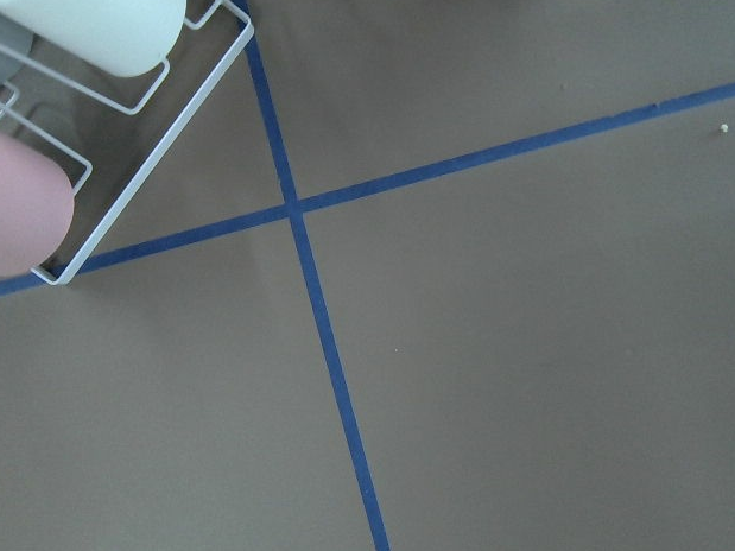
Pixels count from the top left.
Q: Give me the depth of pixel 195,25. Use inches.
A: 15.2
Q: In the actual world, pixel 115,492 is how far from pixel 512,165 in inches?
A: 14.4
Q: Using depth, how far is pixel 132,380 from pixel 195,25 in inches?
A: 10.0
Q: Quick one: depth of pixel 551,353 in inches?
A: 15.4
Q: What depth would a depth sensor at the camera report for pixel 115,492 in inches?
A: 15.4
